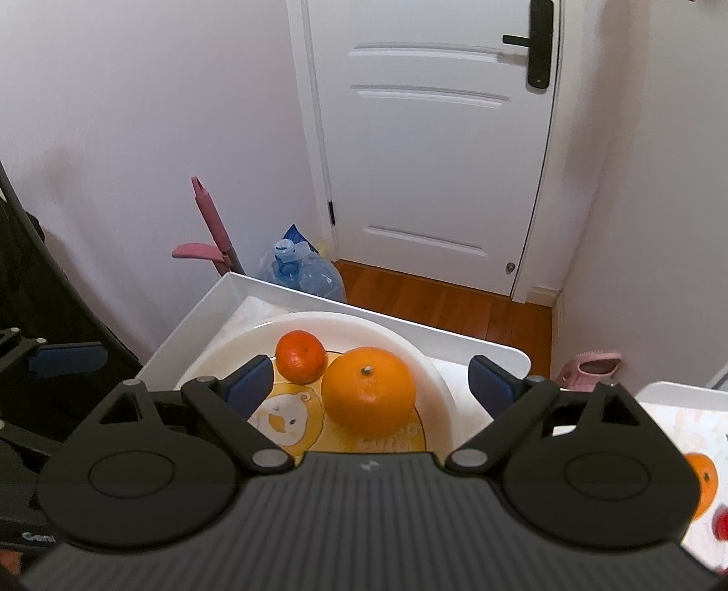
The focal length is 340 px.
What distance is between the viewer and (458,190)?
1064 millimetres

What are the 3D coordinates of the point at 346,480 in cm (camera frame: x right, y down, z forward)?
(-0.4, 3.4, 5.1)

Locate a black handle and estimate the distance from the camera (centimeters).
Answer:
[537, 43], 63.7 centimeters

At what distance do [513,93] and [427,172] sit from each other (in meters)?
0.389

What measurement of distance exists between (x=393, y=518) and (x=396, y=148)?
3.651 feet

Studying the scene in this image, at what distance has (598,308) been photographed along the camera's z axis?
72.8 centimetres

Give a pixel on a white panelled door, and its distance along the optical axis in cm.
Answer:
(436,150), 99.9 cm

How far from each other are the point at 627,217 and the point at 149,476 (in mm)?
869

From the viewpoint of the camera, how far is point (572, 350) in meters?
0.867

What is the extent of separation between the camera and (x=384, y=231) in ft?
4.284

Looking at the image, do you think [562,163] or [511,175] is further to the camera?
[511,175]

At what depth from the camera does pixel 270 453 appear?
59mm

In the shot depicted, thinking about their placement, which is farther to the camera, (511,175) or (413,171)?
(413,171)

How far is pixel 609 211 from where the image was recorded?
28.91 inches

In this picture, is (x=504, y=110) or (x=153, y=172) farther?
(x=504, y=110)

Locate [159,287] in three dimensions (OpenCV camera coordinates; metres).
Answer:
(-0.505, 0.011, 0.707)

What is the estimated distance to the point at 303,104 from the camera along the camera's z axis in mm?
1030

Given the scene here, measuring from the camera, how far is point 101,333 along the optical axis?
38.0 centimetres

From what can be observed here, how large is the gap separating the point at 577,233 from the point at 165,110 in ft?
4.058
